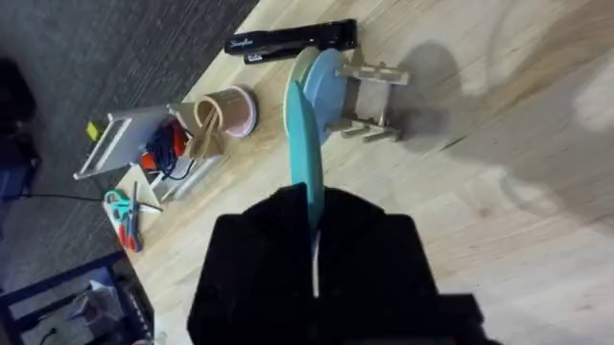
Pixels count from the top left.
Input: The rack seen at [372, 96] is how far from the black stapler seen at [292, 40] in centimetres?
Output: About 12.3 cm
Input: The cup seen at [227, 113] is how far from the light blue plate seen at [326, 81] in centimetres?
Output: About 19.1 cm
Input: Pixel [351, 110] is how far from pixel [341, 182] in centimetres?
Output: About 10.1 cm
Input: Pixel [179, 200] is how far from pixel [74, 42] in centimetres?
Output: About 277.1 cm
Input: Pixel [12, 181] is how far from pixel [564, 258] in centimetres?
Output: About 420.1 cm
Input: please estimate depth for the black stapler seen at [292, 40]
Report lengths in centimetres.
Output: About 44.1 cm
